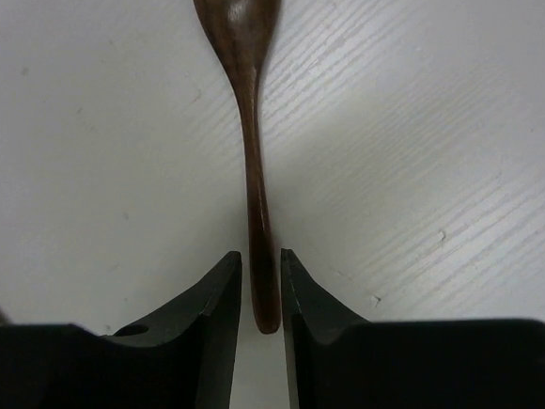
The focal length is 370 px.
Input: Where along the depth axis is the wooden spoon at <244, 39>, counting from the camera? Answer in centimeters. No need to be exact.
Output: 13 centimeters.
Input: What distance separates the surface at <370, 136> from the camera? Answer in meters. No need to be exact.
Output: Its depth is about 0.15 meters.
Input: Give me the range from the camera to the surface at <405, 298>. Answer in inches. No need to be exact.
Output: That's 6 inches.
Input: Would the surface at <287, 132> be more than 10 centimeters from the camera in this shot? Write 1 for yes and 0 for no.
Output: 1
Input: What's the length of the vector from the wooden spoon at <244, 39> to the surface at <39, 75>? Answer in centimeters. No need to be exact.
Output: I get 9 centimeters.
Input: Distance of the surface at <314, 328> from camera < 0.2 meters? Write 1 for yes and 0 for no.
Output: 1
